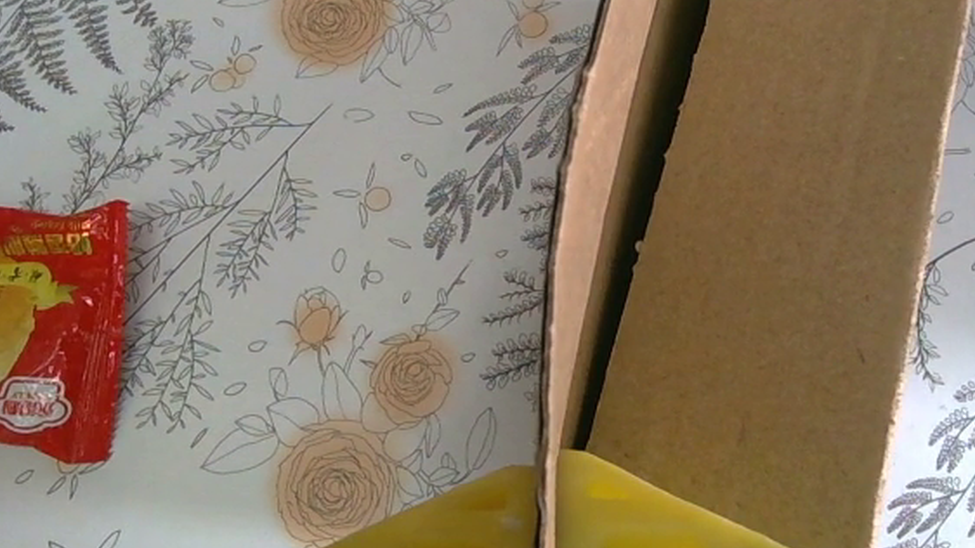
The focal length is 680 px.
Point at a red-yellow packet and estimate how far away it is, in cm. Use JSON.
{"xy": [33, 335], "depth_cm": 21.4}
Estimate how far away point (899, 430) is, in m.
0.223
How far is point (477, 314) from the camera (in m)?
0.232
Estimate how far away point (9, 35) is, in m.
0.258
